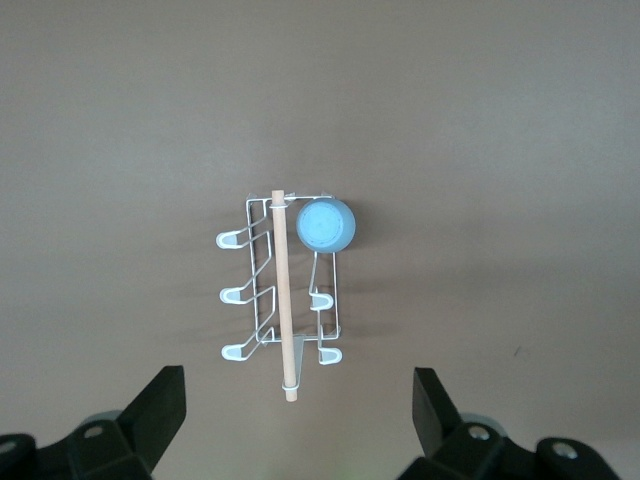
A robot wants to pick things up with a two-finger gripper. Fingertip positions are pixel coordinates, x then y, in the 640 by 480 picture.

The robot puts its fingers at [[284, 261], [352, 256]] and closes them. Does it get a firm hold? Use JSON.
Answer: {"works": false, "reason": "slips"}

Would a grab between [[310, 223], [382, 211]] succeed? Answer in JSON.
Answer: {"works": false, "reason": "finger_hits_object"}

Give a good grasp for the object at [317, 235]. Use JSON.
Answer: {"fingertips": [[290, 228], [358, 223]]}

